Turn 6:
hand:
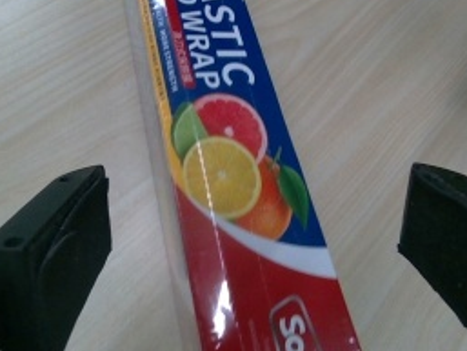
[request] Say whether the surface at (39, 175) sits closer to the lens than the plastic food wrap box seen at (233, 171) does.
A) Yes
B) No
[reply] B
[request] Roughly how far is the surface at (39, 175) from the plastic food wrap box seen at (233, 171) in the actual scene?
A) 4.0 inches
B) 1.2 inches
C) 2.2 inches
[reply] A
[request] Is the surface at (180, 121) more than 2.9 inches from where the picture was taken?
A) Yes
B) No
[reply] A
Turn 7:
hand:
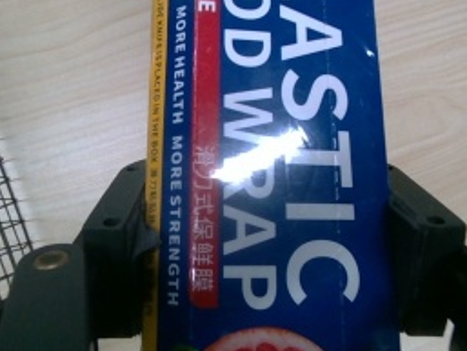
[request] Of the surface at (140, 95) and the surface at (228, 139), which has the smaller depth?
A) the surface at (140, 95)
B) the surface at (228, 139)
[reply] B
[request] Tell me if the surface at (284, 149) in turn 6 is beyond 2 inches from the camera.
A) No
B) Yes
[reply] B
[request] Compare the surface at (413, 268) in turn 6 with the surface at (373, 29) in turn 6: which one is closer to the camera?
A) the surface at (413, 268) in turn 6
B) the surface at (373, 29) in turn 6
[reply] A
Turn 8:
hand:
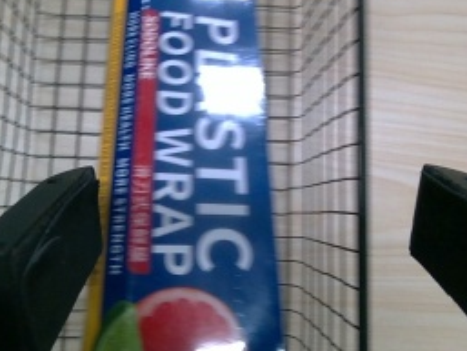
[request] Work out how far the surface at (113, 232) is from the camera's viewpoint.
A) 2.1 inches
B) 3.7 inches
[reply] B
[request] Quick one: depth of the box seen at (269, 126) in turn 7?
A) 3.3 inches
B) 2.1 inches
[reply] A
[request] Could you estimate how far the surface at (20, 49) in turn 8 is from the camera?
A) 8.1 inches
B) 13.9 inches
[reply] A
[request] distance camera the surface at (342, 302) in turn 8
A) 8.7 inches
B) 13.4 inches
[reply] A
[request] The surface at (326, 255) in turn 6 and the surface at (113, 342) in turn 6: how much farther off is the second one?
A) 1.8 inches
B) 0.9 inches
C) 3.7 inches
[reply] B
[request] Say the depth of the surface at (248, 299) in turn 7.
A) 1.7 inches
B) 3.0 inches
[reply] B
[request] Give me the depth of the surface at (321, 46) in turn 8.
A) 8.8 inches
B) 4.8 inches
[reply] A
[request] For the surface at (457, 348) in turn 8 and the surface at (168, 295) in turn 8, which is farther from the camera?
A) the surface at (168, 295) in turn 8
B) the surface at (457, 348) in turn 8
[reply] B
